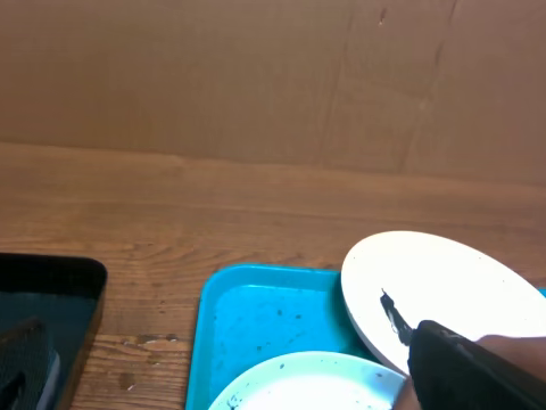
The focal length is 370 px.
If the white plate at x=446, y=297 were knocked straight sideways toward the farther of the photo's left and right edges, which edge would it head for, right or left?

Left.

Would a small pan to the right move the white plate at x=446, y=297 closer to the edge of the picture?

No.

